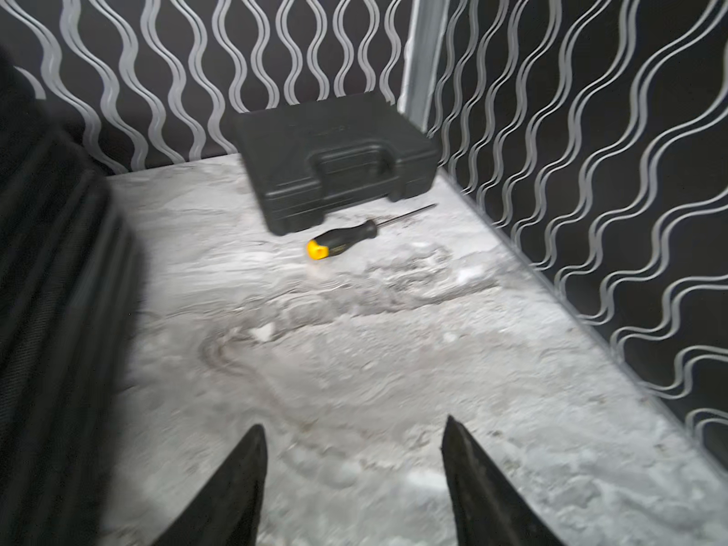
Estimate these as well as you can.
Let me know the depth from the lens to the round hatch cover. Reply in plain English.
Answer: I don't see a round hatch cover.
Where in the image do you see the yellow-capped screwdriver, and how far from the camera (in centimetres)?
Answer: (343,236), 34.5 cm
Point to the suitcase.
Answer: (343,150)
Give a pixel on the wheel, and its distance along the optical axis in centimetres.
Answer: I don't see a wheel.
